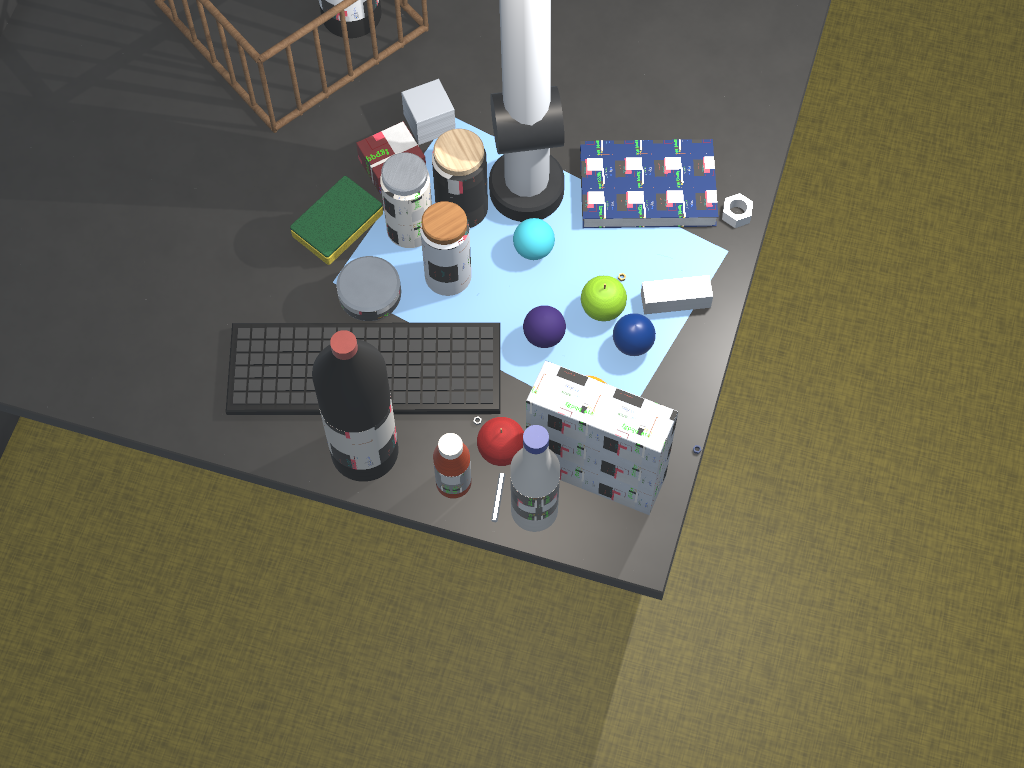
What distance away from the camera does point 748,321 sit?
313.2 cm

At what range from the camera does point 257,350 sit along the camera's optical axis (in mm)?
2371

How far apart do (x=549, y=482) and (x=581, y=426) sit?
0.08 meters

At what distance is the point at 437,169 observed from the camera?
7.726 ft

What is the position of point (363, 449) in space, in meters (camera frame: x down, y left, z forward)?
(0.081, 0.183, 2.217)

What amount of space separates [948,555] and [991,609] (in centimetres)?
11.0

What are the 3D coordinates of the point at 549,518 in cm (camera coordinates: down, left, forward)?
(16.9, -4.7, 225.4)

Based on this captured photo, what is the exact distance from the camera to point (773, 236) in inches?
126.20

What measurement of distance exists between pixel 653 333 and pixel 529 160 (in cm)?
28.1

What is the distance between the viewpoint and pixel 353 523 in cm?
297.3

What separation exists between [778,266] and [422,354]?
3.329 ft

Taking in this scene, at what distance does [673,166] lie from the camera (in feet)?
8.14

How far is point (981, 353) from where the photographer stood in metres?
3.10

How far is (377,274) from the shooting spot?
2.40 m

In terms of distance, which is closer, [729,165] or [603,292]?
[603,292]

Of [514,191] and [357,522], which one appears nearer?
[514,191]

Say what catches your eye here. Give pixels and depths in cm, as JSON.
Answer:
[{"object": "cube", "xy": [428, 111], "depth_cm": 248.6}, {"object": "bottle", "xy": [535, 482], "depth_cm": 214.3}]
